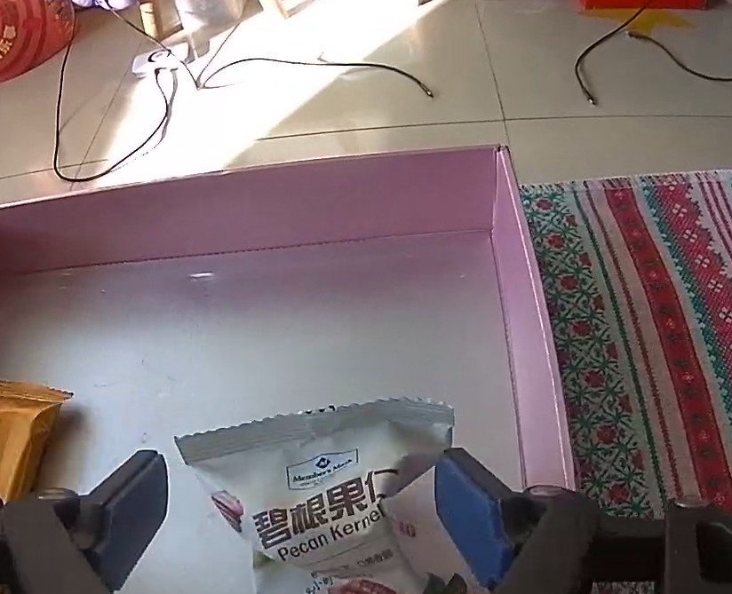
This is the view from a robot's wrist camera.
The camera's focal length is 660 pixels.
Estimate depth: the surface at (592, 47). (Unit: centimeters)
90.3 centimeters.
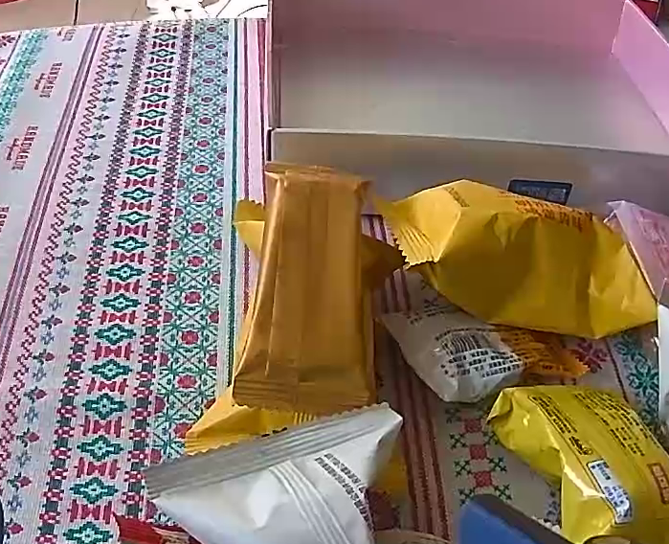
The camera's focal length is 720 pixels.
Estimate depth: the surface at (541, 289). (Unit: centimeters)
25.8 centimeters.
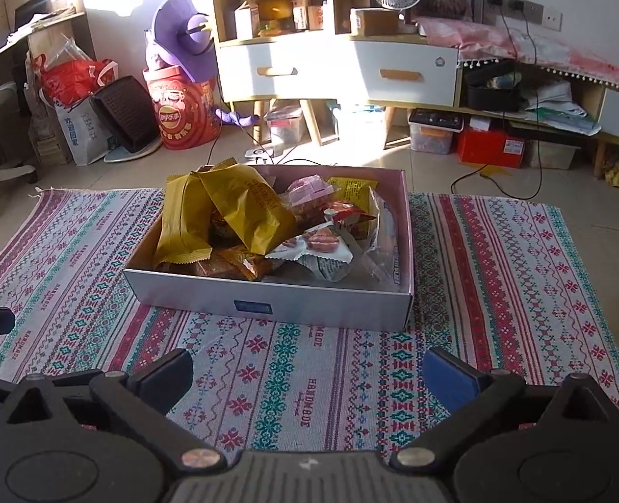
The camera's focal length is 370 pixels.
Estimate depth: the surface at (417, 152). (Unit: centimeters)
121.1 centimeters.
